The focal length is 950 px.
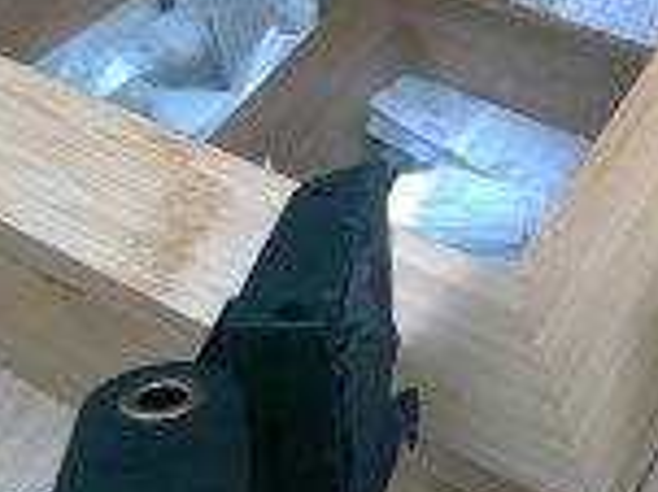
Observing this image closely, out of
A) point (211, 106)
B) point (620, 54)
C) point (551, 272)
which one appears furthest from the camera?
point (211, 106)

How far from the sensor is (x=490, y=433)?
0.322ft

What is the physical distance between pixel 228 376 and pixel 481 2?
109 mm

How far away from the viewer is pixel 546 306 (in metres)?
0.11

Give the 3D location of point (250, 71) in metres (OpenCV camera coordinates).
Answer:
(-0.014, -0.032, 0.182)

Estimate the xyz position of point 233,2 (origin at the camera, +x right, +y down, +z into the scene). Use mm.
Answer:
(-18, -49, 199)

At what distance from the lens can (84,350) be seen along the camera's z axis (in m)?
0.17

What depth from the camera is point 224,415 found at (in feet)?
0.24

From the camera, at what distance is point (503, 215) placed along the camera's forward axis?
159 mm

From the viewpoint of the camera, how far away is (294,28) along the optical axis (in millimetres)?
190

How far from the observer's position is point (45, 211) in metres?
0.14

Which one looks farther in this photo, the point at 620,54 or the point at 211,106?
the point at 211,106

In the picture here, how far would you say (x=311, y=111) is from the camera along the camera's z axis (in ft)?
0.55

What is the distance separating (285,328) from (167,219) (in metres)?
0.06

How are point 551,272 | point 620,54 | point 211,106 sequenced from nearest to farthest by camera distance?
point 551,272 → point 620,54 → point 211,106

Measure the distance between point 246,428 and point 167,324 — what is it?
5.1 centimetres

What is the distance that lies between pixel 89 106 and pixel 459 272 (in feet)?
0.22

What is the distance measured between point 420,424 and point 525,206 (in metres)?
0.07

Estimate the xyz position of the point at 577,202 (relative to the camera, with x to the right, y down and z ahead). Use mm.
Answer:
(33, -6, 123)

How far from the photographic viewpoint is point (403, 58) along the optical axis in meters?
0.18

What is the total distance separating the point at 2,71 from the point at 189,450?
0.10m
